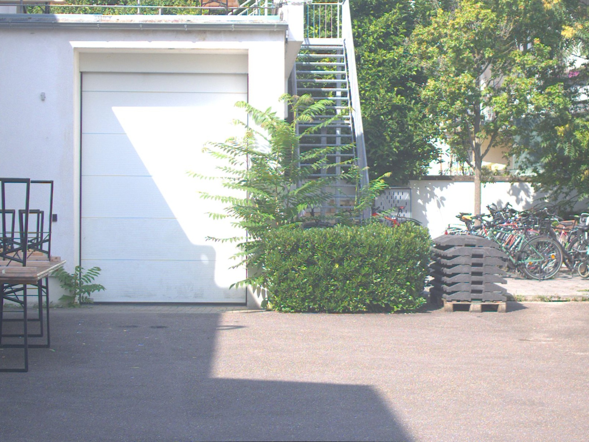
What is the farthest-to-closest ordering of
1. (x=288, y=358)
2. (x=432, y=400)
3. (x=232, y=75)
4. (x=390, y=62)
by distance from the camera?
1. (x=390, y=62)
2. (x=232, y=75)
3. (x=288, y=358)
4. (x=432, y=400)

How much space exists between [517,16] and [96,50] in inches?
382

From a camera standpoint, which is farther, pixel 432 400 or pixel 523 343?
pixel 523 343

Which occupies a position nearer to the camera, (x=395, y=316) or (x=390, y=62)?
(x=395, y=316)

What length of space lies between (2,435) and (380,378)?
3.73 meters

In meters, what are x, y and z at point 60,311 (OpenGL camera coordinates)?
(-3.10, -1.19, -16.64)

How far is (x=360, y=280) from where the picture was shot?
1584 centimetres

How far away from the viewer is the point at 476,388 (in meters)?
9.98

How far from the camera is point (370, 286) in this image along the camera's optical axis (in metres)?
15.9

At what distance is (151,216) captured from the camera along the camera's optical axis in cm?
1848

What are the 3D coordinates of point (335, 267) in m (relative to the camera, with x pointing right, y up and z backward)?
(0.51, -0.58, -15.73)

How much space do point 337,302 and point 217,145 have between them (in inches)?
146

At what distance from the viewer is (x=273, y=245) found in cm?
1697

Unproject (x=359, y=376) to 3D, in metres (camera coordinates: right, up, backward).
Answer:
(0.54, -1.29, -10.50)

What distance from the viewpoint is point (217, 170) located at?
18.5 m

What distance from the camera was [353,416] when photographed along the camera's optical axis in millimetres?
8567

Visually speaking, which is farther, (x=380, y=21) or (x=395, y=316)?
(x=380, y=21)

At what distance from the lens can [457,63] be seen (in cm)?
2373

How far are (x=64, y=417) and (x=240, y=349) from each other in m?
4.01

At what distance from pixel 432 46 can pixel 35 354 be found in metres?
14.5

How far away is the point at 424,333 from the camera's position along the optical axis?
13922 millimetres

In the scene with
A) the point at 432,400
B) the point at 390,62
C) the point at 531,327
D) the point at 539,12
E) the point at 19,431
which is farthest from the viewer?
the point at 390,62

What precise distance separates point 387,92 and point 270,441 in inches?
850
